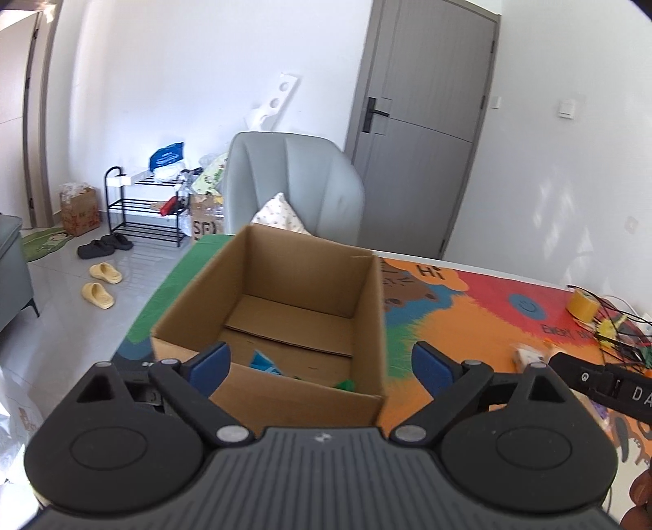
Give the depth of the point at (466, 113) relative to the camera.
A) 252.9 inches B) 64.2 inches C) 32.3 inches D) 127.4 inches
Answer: B)
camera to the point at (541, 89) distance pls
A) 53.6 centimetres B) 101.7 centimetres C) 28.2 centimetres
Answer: B)
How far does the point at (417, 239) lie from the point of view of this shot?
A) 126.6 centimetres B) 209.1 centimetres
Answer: B)
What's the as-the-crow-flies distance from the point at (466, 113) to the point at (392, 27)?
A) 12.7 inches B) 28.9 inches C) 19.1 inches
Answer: B)
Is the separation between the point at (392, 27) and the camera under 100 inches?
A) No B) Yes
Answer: B)
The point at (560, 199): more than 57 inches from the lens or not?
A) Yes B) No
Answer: B)
